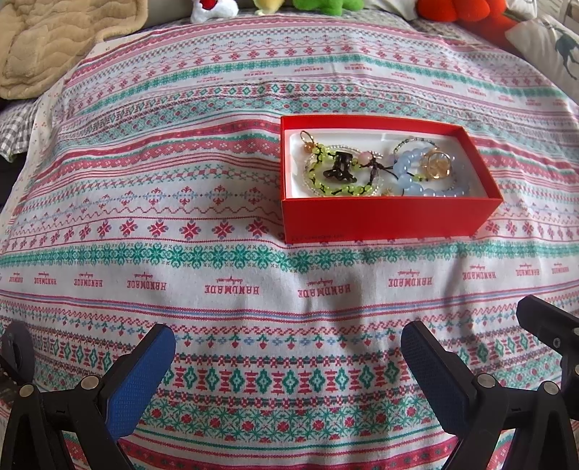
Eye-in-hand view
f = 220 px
The spot at 322,433 has a depth from the camera of 0.141 meters.
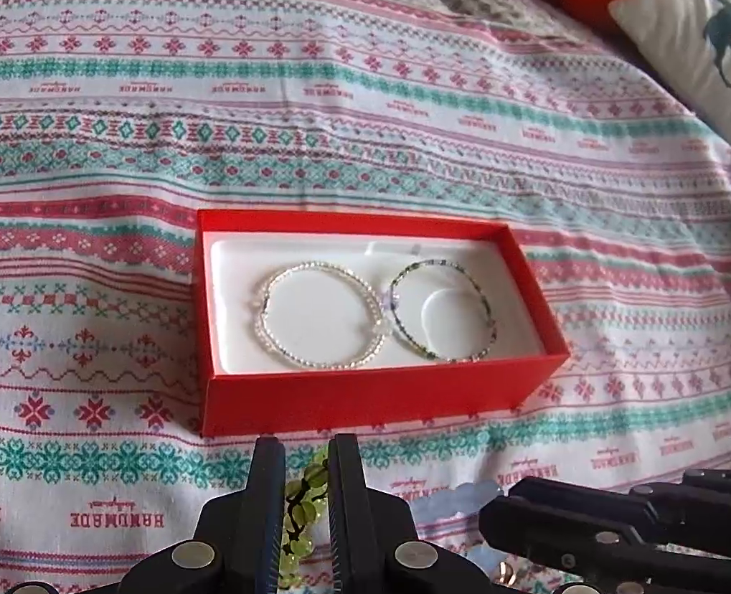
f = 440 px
The spot at 39,295 has a depth from the camera of 0.227 meters.
